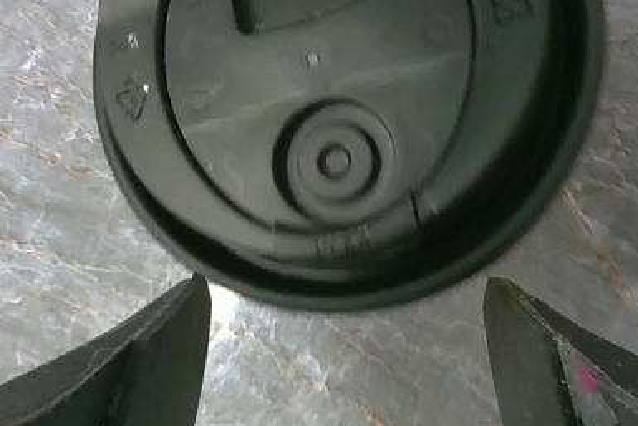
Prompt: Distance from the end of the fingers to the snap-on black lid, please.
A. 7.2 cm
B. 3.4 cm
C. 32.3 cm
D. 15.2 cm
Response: A.

